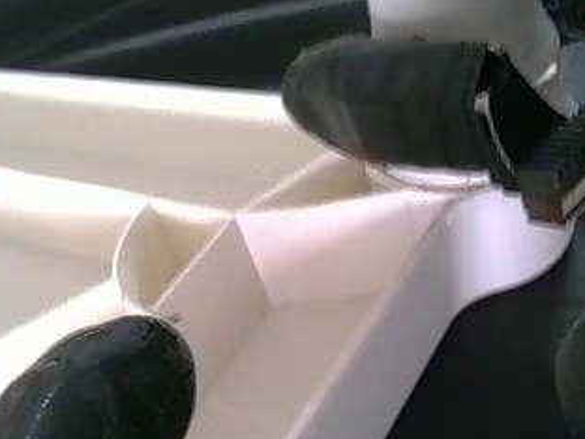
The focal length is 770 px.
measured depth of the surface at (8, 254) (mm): 249
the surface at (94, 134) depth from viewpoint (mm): 279
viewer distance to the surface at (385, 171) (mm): 190
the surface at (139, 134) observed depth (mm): 266
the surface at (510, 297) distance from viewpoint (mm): 200
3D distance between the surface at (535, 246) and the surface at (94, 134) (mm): 162
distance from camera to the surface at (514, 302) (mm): 198
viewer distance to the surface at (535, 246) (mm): 194
